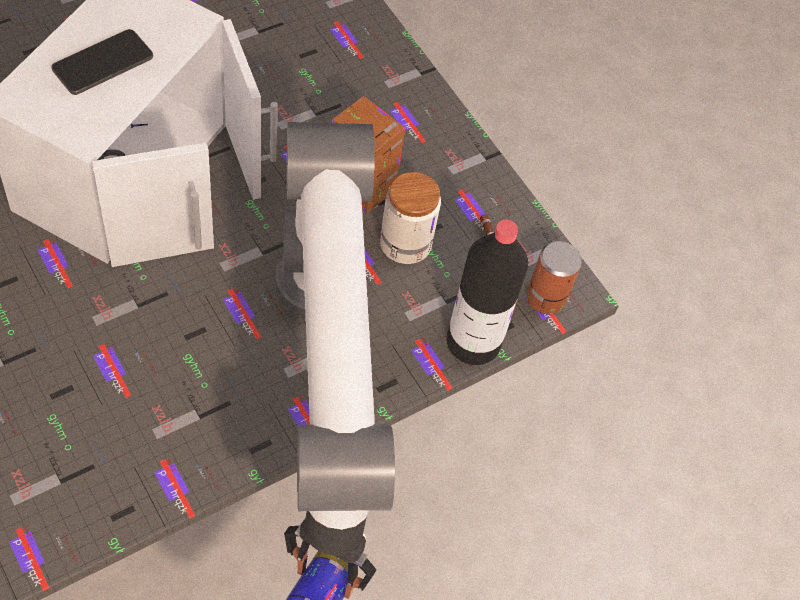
(1) Tell me if the bottle @ 487,295 is nearer to the camera than 90 centimetres. Answer in JSON.
Solution: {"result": false}
(2) Tell me if the can @ 553,277 is nearer to the camera than 90 centimetres. Answer in JSON.
Solution: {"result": false}
(3) Tell me if the jar @ 410,217 is nearer to the camera than 100 centimetres. Answer in JSON.
Solution: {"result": false}
(4) Tell me if the phone @ 102,61 is nearer to the camera than 100 centimetres. Answer in JSON.
Solution: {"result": false}
(5) Tell me if point 30,200 is nearer to the camera than 90 centimetres. Answer in JSON.
Solution: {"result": false}
